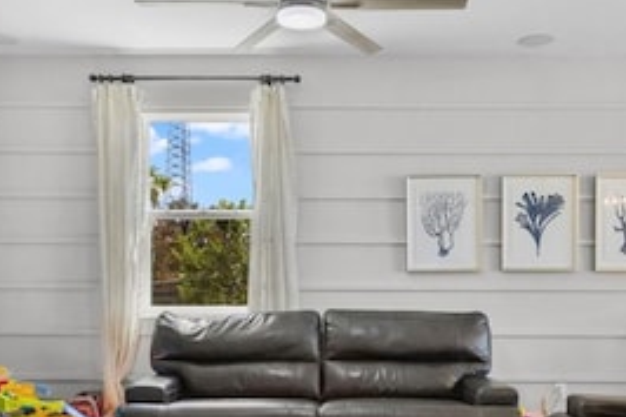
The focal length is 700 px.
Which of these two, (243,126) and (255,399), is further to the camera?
(243,126)

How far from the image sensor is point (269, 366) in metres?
4.39

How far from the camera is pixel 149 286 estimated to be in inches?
205

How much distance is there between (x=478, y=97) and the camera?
5228 mm

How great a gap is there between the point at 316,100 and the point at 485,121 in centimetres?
125

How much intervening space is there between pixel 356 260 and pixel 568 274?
155 cm

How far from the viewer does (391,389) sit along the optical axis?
14.1 ft

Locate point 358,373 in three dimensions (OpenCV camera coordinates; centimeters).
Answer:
(29, 105, 437)

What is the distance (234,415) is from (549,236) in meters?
2.68

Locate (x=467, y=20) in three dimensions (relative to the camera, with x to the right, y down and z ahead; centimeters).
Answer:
(96, -115, 448)

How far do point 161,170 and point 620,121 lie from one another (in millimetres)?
3396

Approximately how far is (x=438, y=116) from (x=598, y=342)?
2019mm

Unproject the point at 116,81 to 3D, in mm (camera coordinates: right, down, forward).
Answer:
(-1411, -894, 5102)

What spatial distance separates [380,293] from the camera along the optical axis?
203 inches

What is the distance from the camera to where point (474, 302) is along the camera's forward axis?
5.12 m

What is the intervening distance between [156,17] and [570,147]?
3035 millimetres

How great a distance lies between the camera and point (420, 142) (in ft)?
17.1

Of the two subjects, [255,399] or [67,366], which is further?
[67,366]

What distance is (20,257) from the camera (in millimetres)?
5110

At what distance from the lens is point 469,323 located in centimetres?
451

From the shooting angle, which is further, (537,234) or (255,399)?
(537,234)
